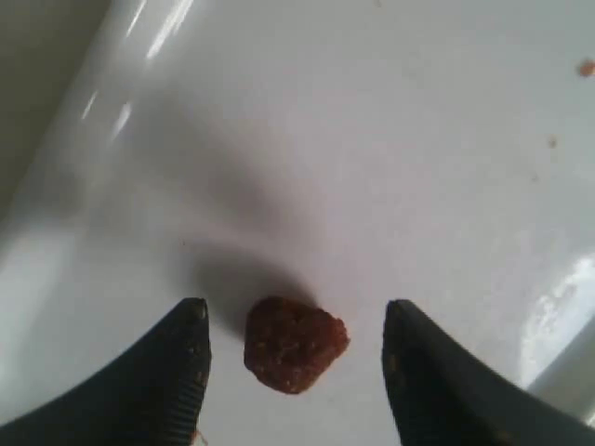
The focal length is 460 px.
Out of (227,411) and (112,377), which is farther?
(227,411)

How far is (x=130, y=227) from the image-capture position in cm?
14.4

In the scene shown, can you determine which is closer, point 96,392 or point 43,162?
point 96,392

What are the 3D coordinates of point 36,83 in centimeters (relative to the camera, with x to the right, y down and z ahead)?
(-7.4, -3.5, 13.3)

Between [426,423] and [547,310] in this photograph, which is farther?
[547,310]

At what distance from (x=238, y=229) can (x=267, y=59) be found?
0.172 feet

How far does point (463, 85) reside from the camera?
0.135 m

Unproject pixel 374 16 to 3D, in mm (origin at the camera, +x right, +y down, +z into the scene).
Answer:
(22, -53, 130)

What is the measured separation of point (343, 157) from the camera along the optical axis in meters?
0.140

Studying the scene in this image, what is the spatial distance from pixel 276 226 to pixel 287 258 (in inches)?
0.46

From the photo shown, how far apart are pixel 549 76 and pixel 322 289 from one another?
0.094 meters

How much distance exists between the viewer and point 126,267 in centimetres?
14.7

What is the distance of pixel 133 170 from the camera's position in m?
0.139

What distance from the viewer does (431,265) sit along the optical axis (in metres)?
0.149

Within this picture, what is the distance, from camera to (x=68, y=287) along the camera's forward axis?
147 mm

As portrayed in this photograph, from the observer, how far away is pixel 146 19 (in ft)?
0.417

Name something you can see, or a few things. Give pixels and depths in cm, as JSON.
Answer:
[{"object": "tray", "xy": [372, 139], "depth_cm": 13.9}]

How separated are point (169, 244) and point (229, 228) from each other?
0.065 ft
